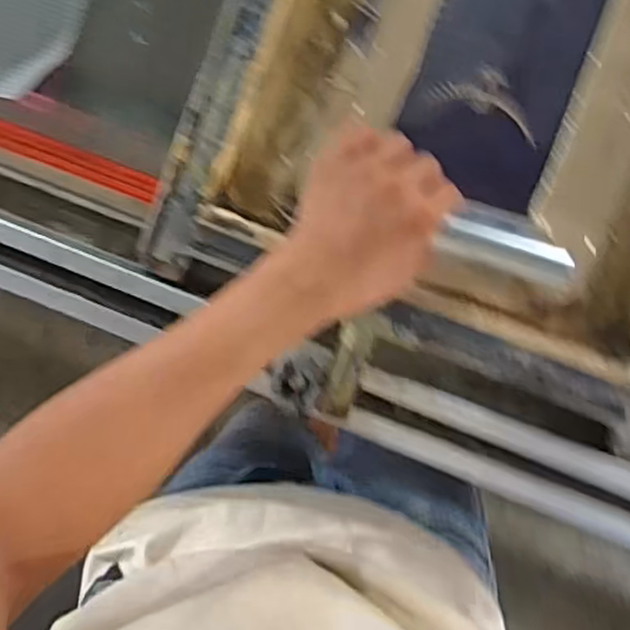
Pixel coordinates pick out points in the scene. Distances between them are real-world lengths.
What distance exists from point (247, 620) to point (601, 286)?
1.160ft

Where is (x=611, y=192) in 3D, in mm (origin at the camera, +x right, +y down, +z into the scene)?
(233, -99, 514)

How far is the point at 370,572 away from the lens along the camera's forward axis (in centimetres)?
42.3

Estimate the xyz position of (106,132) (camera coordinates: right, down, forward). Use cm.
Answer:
(-17.3, -15.2, 52.6)

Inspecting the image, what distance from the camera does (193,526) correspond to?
0.542 meters

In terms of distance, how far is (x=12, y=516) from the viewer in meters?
0.338

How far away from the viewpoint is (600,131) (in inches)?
19.76

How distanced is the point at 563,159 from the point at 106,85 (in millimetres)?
376

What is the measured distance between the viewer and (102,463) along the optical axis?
1.170 ft

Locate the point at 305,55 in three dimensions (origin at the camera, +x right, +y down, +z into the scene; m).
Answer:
(-0.007, -0.208, 0.498)

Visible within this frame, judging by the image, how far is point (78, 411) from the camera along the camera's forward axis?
35.8 centimetres

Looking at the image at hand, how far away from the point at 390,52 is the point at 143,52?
0.205 m

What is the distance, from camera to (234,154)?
1.662 ft

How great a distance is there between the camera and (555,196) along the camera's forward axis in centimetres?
51.4

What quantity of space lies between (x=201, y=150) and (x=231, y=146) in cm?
2.3

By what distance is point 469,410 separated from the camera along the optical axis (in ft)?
1.854

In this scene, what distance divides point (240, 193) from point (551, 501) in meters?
0.333

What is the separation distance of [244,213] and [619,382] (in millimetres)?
311
